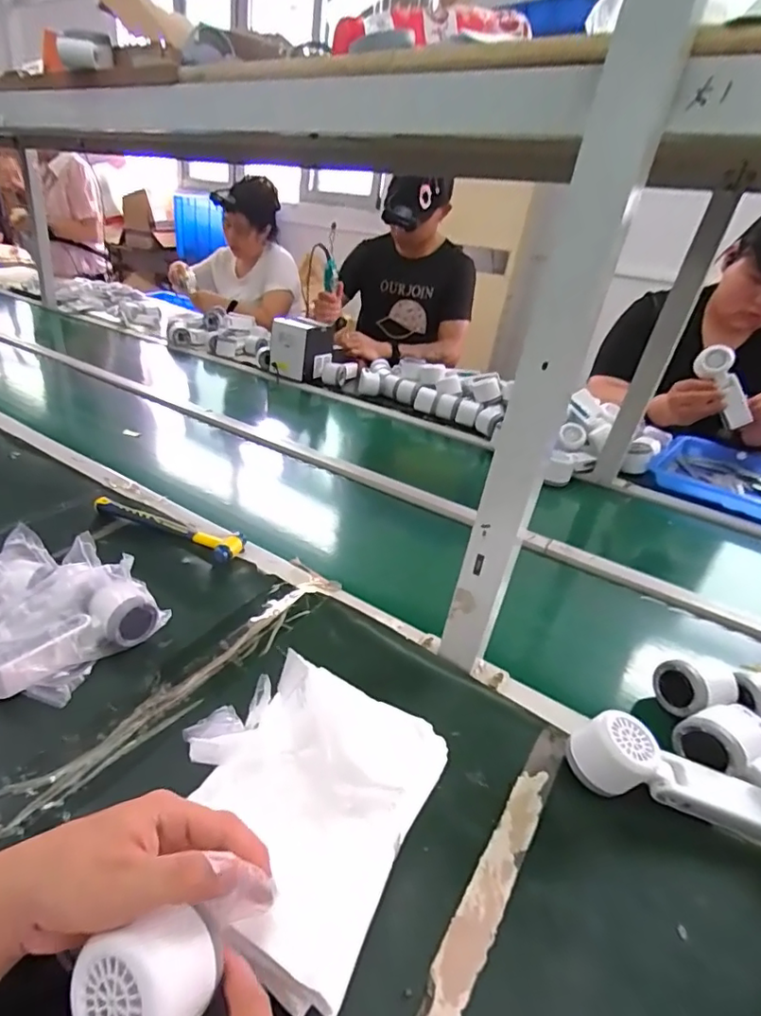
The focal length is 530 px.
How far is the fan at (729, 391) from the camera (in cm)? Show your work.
Edges: (710, 346), (733, 432)
Real span ~ 17.5 cm
Span in pixels = sqrt((733 - 710)**2 + (432 - 346)**2) = 89 px
Distance from the camera = focal length * real span / span in pixels = 530 * 17.5 / 89 = 104.2 cm
